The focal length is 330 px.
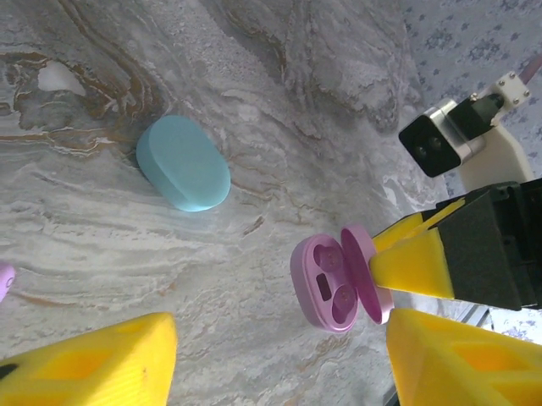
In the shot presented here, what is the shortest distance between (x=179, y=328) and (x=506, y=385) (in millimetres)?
172

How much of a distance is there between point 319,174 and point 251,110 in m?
0.093

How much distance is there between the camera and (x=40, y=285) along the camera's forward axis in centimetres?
15.0

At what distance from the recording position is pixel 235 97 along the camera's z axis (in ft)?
0.859

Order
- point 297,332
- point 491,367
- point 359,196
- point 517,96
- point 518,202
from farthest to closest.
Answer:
point 359,196 → point 297,332 → point 517,96 → point 518,202 → point 491,367

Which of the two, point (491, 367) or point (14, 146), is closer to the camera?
point (491, 367)

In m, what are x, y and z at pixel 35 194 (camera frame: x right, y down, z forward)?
(-0.114, -0.004, 0.156)

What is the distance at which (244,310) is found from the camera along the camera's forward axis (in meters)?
0.227

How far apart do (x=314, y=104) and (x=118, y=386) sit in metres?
0.317

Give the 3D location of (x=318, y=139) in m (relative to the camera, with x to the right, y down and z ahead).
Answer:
(0.043, -0.063, 0.332)

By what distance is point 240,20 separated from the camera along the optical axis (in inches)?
11.23

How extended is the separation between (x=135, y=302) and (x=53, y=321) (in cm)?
3.8

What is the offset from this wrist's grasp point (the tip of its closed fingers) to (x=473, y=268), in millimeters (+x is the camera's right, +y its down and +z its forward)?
(92, -4, 62)

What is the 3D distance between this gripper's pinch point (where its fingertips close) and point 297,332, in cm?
18.0

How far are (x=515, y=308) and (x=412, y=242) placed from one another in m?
0.054

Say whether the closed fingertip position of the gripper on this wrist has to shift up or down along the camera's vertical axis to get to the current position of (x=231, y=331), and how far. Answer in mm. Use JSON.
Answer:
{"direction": "down", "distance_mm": 49}

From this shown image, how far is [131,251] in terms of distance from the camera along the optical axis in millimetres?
182

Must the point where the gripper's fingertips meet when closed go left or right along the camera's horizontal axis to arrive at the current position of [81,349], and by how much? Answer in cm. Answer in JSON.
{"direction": "left", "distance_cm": 4.3}

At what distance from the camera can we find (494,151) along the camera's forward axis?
0.663 ft

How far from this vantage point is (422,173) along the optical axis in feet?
1.687

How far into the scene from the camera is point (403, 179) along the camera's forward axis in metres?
0.460

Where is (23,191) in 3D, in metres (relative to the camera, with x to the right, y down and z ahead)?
(-0.117, -0.006, 0.153)

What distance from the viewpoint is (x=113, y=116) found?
0.624ft

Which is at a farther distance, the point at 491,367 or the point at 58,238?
the point at 58,238

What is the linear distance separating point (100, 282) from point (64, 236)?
0.029 meters

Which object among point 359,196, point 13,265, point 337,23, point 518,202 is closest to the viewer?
point 13,265

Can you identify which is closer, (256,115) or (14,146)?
(14,146)
